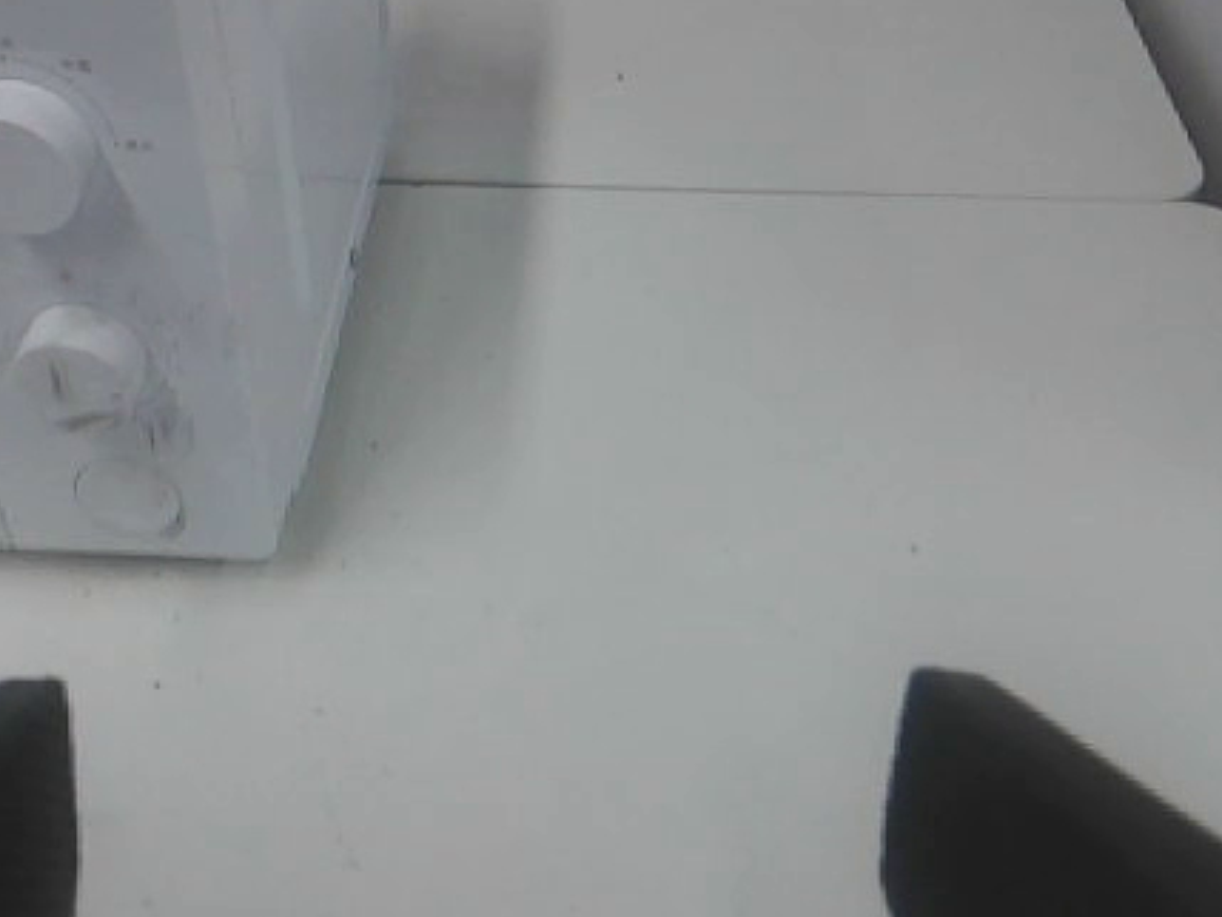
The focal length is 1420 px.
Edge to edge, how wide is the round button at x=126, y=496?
3.6 cm.
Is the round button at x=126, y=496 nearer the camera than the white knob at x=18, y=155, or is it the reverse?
The white knob.
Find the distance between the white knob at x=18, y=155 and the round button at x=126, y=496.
14.6 cm.
